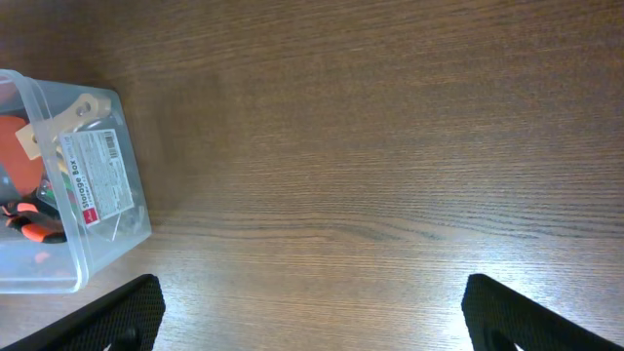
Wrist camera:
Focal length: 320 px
Operator: How should I move, left or right, to get my gripper in line with the white label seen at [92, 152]?
Robot: Easy: left.
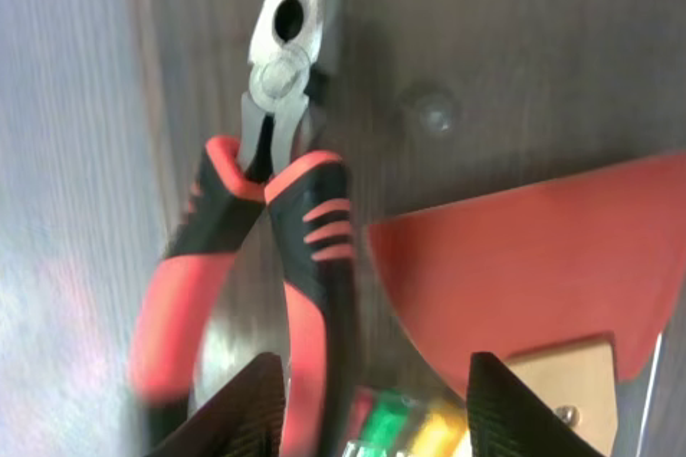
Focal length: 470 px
Operator: How should I move, left or right, to get my gripper in line with the orange-and-black pliers?
Robot: Easy: left.
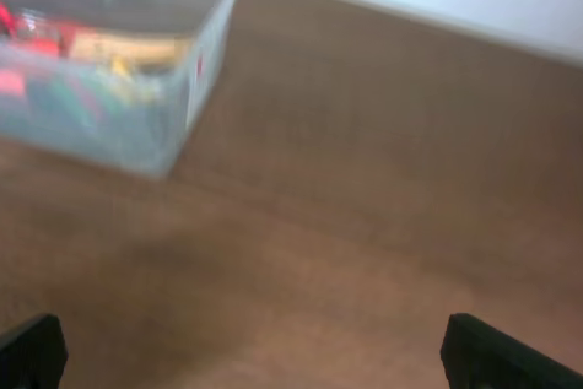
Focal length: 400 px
Operator: How should I move, left or right, to get my gripper in line with the container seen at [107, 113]?
Robot: Easy: left.
